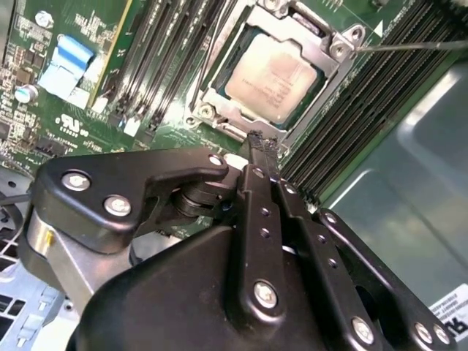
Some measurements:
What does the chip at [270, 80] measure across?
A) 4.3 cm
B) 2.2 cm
A) 4.3 cm
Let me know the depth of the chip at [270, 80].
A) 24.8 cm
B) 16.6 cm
B) 16.6 cm
